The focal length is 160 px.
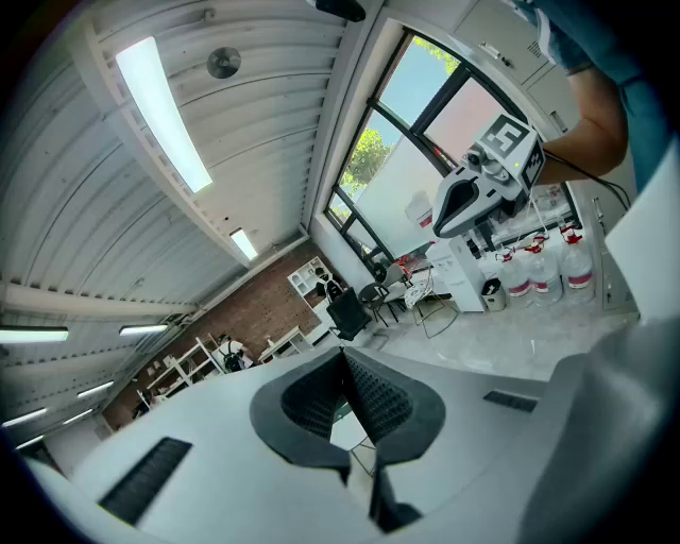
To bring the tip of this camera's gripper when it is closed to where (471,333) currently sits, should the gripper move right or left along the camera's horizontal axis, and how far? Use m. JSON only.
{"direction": "right", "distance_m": 1.347}

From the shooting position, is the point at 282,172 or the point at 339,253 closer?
the point at 282,172

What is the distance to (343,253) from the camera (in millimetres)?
4029

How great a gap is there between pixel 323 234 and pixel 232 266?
2.497 meters

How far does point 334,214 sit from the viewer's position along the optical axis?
3.981 meters

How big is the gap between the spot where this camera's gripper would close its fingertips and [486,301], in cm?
202.4

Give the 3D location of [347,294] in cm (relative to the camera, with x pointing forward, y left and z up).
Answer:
(227.4, -9.2, -38.1)

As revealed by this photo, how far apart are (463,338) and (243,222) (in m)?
3.653

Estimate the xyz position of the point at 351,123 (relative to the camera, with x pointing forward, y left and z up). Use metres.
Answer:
(1.723, -0.129, 1.941)

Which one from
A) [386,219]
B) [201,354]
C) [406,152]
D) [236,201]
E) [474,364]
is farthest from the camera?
[201,354]

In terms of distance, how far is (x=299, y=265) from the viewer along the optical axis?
4.702m

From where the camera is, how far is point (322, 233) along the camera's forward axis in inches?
164.91

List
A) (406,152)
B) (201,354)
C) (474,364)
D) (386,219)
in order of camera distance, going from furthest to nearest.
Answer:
(201,354) > (386,219) > (406,152) > (474,364)

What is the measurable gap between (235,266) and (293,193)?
95.43 inches

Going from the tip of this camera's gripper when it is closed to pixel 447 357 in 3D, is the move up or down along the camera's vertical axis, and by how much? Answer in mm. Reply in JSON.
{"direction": "down", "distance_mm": 842}

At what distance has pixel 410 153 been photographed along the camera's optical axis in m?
1.665

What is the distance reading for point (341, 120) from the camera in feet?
5.358

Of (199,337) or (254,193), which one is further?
(199,337)

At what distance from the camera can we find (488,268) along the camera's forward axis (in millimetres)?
1471

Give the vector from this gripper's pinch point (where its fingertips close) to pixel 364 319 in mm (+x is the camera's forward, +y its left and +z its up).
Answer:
(2278, -352, -732)

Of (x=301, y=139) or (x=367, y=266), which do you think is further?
(x=367, y=266)

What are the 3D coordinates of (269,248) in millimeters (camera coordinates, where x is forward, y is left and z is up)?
(4443, 2108, 591)

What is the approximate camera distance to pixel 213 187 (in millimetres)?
1538

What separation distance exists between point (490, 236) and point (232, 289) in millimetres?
5159

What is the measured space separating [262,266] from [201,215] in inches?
99.57

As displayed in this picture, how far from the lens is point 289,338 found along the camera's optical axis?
12.235 feet

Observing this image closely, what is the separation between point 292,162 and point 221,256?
2374mm
